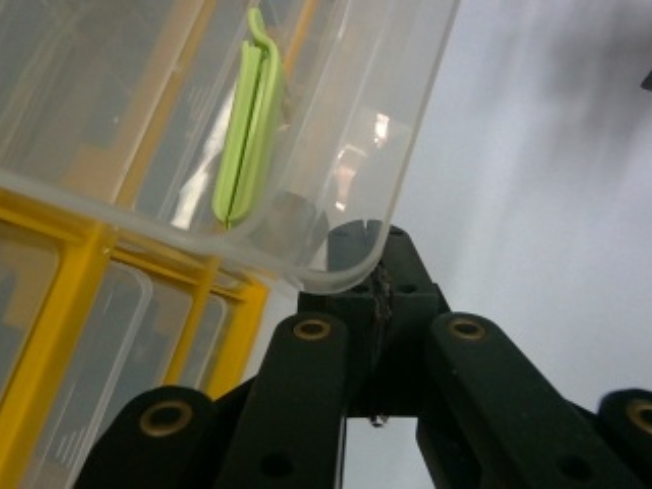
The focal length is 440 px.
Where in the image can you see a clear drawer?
(196, 131)

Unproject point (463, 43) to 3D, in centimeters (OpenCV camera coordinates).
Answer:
(11.6, -16.9, 37.3)

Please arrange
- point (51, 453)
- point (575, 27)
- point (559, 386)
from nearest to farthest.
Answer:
point (51, 453) < point (559, 386) < point (575, 27)

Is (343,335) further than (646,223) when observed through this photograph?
No

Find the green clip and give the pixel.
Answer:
(247,123)

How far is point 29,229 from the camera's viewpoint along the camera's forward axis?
0.112m

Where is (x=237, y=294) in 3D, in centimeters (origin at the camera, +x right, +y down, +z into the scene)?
(-5.9, 3.3, 29.5)

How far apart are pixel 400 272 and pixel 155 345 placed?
0.488ft

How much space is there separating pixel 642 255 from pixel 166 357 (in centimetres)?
33.6

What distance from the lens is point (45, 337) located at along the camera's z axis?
0.417 ft

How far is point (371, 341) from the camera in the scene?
0.084m

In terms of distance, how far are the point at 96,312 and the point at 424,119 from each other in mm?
296

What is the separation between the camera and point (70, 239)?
0.126 meters

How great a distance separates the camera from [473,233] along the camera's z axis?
0.340 meters

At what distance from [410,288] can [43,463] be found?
5.02 inches

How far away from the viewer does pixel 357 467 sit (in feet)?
1.021

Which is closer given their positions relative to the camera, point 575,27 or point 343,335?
point 343,335

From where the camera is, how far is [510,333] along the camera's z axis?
1.062ft

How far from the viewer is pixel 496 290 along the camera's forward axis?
330mm
